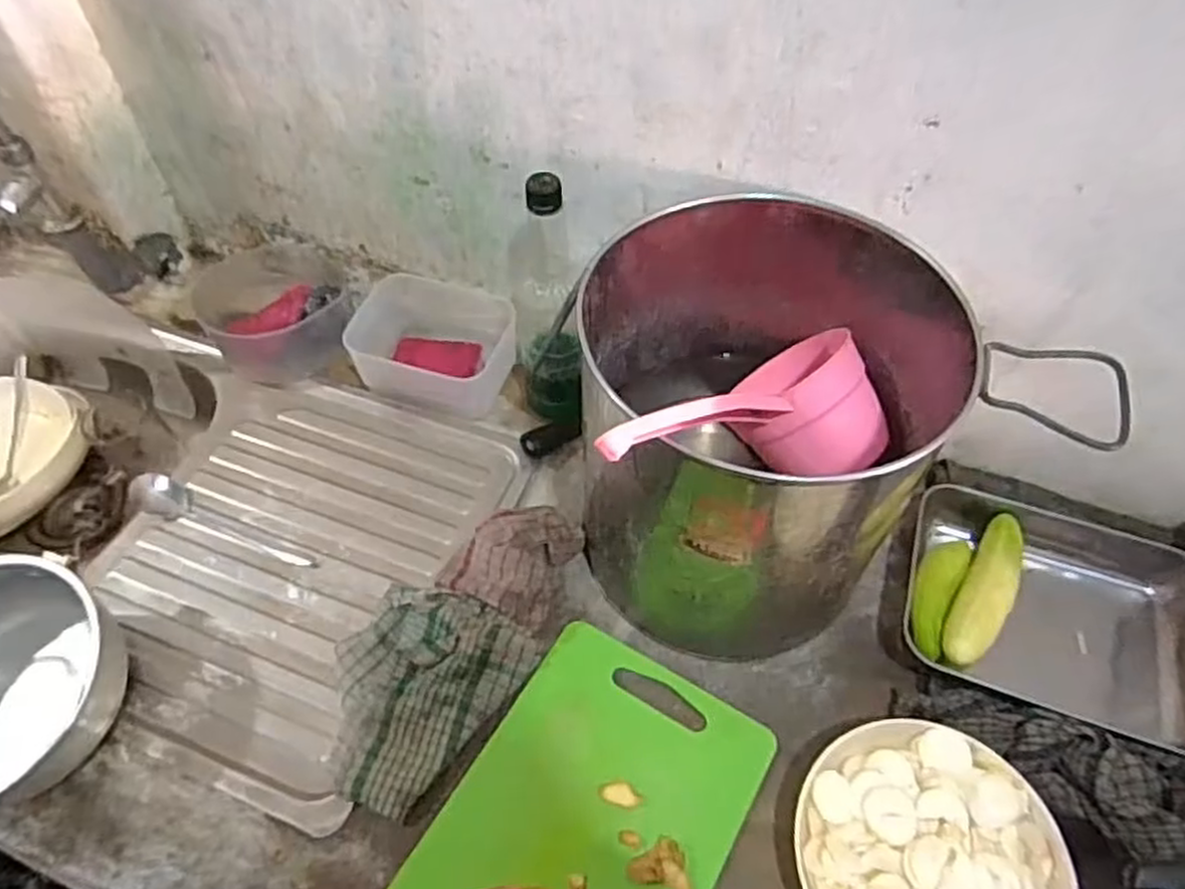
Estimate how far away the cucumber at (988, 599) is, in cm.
66.7
